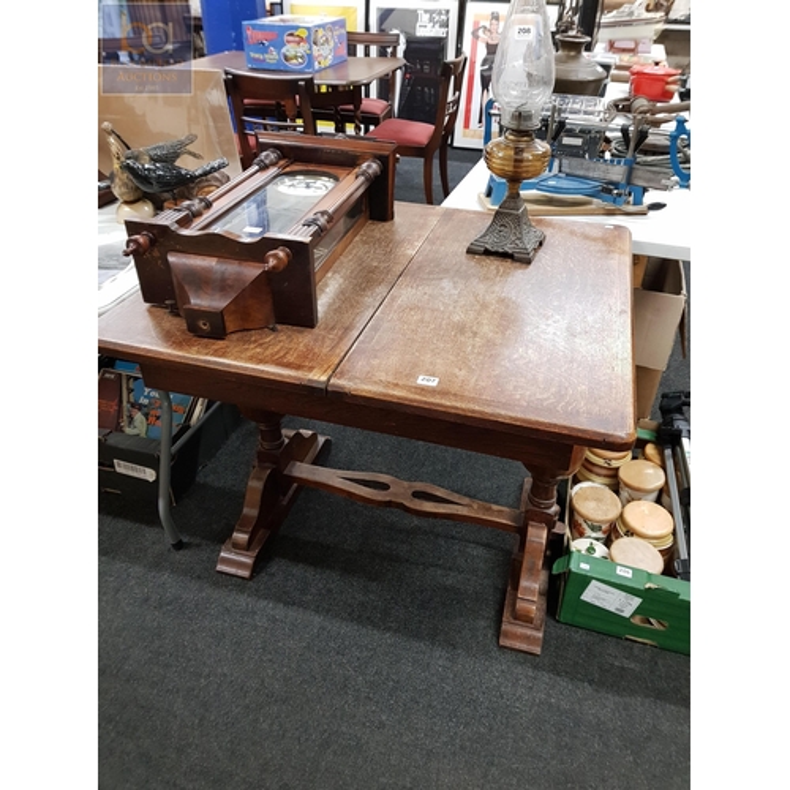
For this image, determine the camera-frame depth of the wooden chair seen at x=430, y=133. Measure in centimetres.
387.5 cm
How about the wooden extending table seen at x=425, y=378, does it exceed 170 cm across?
nope
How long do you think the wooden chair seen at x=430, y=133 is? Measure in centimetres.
70.3 cm
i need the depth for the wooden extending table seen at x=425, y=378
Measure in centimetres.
148.4 cm
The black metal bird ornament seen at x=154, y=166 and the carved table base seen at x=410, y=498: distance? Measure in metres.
1.047 m
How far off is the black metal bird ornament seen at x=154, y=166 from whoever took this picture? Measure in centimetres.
200.9 cm
